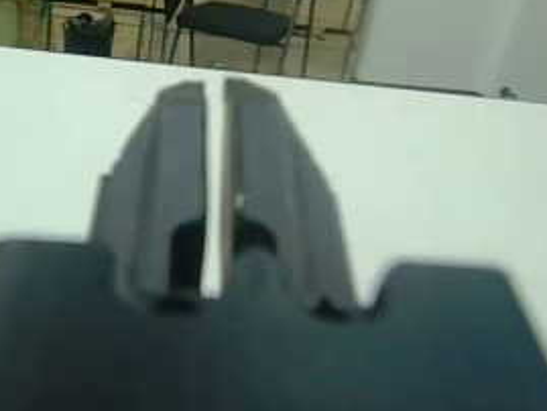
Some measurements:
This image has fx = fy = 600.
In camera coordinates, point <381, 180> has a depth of 45 cm.
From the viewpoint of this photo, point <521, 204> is 45 cm away.
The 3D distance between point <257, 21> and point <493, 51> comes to 127 cm.
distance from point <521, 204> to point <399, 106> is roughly 18 cm
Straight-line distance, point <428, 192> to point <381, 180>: 3 cm.
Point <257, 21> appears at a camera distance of 235 cm.
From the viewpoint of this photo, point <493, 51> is 296 cm away.
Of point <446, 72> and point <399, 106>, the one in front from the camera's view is point <399, 106>.
